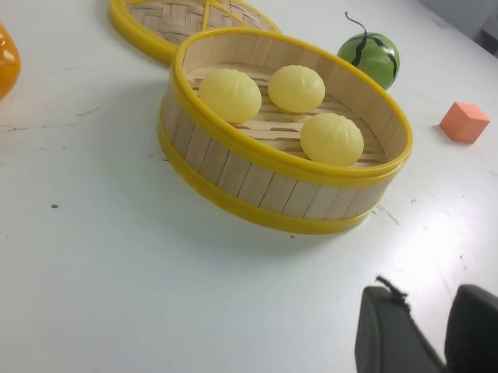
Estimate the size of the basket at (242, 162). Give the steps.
Physical size ≈ 19.4 cm
Opposite edges: (169, 82), (389, 183)
Size in pixels = √((389 − 169)² + (183 − 82)²) = 242 px
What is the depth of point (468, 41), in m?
1.000
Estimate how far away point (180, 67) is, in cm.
39.3
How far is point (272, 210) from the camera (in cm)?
37.6
